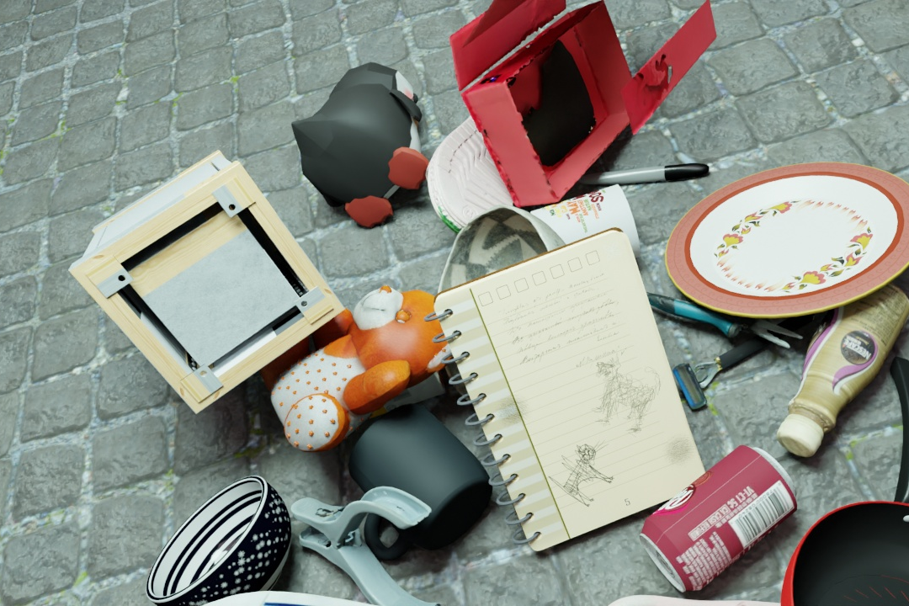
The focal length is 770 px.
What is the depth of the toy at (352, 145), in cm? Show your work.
Endpoints: (311, 184), (413, 88)
Physical span ≈ 15.7 cm
Apparent span = √((413 - 311)² + (184 - 88)²) = 140 px
Distance = focal length · physical span / apparent span = 770 · 15.7 / 140 = 86.3 cm
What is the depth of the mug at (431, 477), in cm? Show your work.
Endpoints: (404, 405), (439, 549)
Physical span ≈ 12.3 cm
Apparent span = √((439 - 404)² + (549 - 405)²) = 148 px
Distance = focal length · physical span / apparent span = 770 · 12.3 / 148 = 64.0 cm
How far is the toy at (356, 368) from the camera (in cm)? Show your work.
Endpoints: (277, 416), (435, 299)
Physical span ≈ 16.8 cm
Apparent span = √((435 - 277)² + (416 - 299)²) = 197 px
Distance = focal length · physical span / apparent span = 770 · 16.8 / 197 = 65.7 cm
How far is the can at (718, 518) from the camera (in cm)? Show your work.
Endpoints: (656, 566), (781, 466)
Physical span ≈ 12.3 cm
Apparent span = √((781 - 656)² + (566 - 466)²) = 160 px
Distance = focal length · physical span / apparent span = 770 · 12.3 / 160 = 59.2 cm
